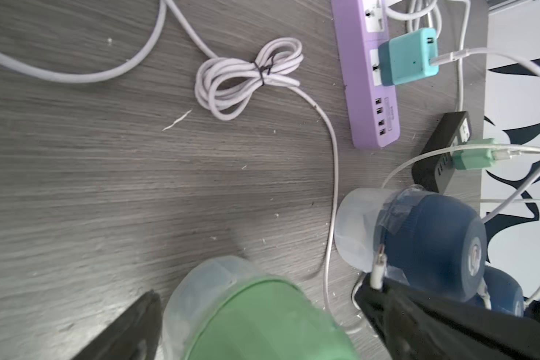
The depth of the mint green grinder near column 270, row 340 is 10 cm.
In the gripper's frame, the mint green grinder near column 270, row 340 sits relative to its pointing line, up or down, at 2 cm down.
